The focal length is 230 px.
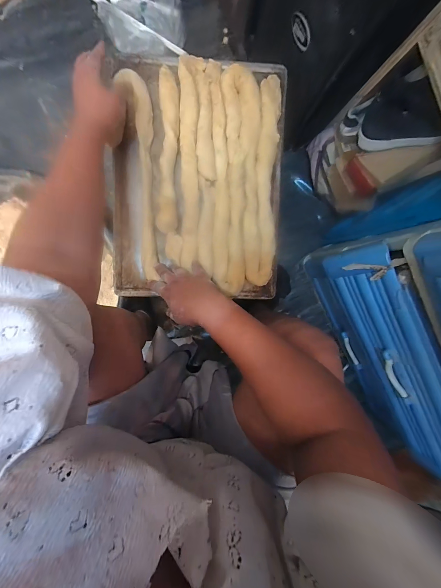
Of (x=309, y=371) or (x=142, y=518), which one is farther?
(x=309, y=371)

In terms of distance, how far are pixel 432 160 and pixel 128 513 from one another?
0.71 m

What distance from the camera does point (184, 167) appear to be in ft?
1.42

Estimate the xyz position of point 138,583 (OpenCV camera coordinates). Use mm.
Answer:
(-48, 168, 134)

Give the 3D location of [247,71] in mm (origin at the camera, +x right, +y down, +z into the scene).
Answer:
(49, -396, 411)

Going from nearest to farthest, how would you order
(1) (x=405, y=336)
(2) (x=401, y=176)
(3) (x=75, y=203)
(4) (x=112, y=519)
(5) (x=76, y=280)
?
(4) (x=112, y=519)
(5) (x=76, y=280)
(3) (x=75, y=203)
(1) (x=405, y=336)
(2) (x=401, y=176)

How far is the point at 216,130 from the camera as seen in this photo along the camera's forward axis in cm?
42.8

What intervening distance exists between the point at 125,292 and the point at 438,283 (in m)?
0.52

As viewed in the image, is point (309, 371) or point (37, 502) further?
point (309, 371)

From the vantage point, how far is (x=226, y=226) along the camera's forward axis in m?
0.44

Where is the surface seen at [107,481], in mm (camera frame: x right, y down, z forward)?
(-79, 131, 161)

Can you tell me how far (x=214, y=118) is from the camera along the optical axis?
42.4 centimetres

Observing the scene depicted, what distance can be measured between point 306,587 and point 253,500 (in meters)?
0.07

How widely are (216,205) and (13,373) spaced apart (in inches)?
15.41

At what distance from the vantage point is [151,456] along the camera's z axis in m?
0.26

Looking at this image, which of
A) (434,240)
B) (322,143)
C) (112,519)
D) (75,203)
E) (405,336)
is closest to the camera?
(112,519)

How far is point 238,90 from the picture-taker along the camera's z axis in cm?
42.2

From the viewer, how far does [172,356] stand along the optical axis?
53.9cm

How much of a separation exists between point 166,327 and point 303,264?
20.14 inches

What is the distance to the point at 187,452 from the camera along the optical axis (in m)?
0.28

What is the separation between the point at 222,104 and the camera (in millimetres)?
422

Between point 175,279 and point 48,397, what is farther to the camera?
point 175,279

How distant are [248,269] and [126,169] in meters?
0.31
